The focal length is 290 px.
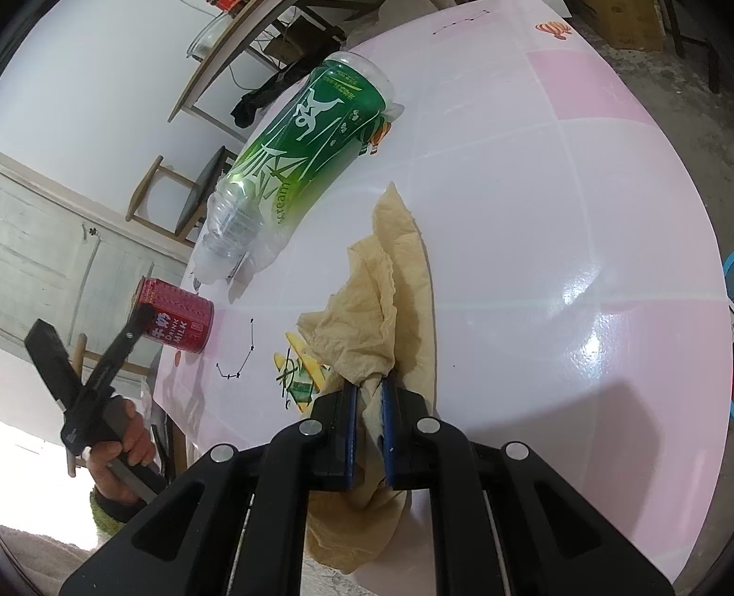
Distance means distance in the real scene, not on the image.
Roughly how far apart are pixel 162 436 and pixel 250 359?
1.660ft

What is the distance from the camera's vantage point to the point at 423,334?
0.121m

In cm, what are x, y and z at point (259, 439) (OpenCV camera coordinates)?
(-7.3, 9.6, 16.9)

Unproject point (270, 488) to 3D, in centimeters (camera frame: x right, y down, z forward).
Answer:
(-2.2, 4.3, 5.2)

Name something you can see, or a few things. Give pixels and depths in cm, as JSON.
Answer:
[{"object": "crumpled brown paper", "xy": [370, 311], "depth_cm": 11.7}]

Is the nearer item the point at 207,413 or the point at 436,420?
the point at 436,420

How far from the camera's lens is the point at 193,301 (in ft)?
0.860

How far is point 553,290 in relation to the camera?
95mm

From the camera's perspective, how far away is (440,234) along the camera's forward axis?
0.450ft

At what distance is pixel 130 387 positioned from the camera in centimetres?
111.4

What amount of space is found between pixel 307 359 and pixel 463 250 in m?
0.106

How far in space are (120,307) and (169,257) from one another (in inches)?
17.05

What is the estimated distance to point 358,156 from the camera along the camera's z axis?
21.0 centimetres

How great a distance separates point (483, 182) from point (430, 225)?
0.122 ft

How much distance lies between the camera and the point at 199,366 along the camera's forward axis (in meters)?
0.268

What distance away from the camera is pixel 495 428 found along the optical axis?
0.300 ft

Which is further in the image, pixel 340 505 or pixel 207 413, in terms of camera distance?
pixel 207 413

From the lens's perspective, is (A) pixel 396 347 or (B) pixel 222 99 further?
(B) pixel 222 99
